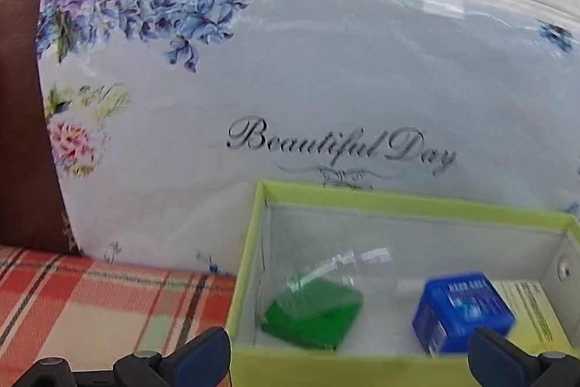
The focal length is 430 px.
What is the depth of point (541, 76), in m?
0.288
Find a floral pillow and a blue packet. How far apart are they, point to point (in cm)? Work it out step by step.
Floral pillow: pixel (331, 112), depth ~ 29.8 cm
Blue packet: pixel (462, 310), depth ~ 28.8 cm
Gap across the image ~ 16.5 cm
Depth gap = 29.8 - 28.8 = 1.0 cm
Distance = sqrt(gap across the image**2 + depth gap**2) = sqrt(16.5**2 + 1.0**2) = 16.5 cm
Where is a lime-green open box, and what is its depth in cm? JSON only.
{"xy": [413, 377], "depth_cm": 22.0}
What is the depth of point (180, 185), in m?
0.322
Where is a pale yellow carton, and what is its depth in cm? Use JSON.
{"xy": [538, 316], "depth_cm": 33.8}
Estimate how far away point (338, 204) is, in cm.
33.6
